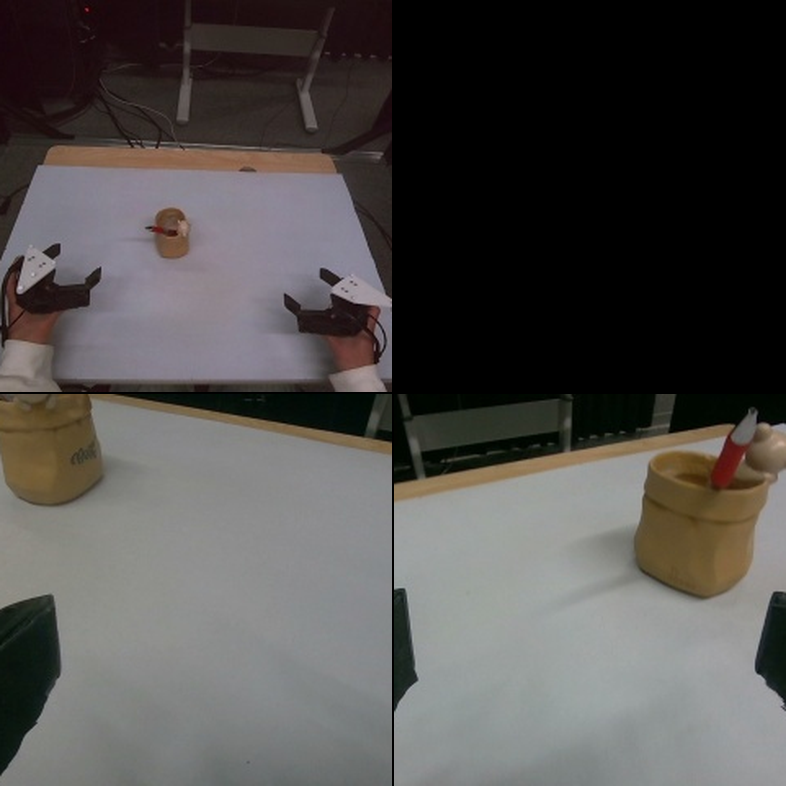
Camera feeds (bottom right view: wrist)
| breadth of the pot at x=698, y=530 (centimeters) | 7.4 |
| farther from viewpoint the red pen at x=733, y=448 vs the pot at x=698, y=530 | pot |
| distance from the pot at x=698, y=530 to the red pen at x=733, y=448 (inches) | 2.0 |
